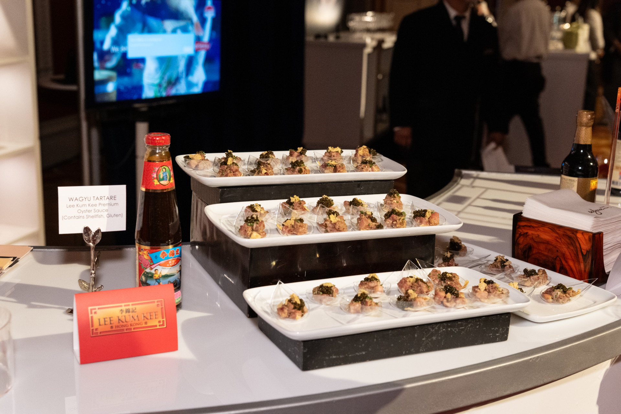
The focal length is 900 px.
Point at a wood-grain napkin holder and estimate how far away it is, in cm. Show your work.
Position in the image: (559, 248)
Edge pixels: (513, 232), (603, 264)
Apparent size = √((603 − 513)² + (264 − 232)²) = 96 px
True size ≈ 14.3 cm
Distance = focal length × true size / apparent size = 900 × 14.3 / 96 = 134.1 cm
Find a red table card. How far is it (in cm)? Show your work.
Position in the image: (124, 323)
Edge pixels: (73, 332), (176, 313)
Apparent size = √((176 − 73)² + (332 − 313)²) = 105 px
True size ≈ 12.7 cm
Distance = focal length × true size / apparent size = 900 × 12.7 / 105 = 108.9 cm
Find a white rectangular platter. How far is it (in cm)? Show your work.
Position in the image: (370, 324)
Edge pixels: (256, 311), (527, 299)
Apparent size = √((527 − 256)² + (311 − 299)²) = 271 px
True size ≈ 33.6 cm
Distance = focal length × true size / apparent size = 900 × 33.6 / 271 = 111.6 cm
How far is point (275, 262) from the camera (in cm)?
121.0
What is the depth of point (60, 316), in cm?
120.5
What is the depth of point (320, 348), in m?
1.08
